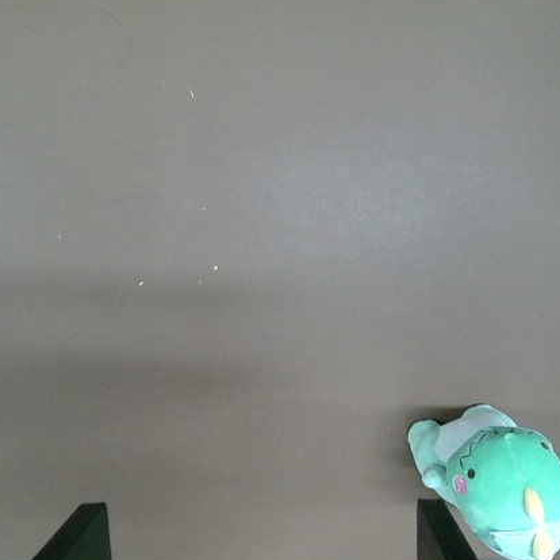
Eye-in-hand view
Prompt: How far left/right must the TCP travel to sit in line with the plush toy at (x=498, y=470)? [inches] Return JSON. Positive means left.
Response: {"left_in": -7.0}

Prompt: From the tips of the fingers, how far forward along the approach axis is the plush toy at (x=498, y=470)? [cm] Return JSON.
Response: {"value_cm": 25.3}

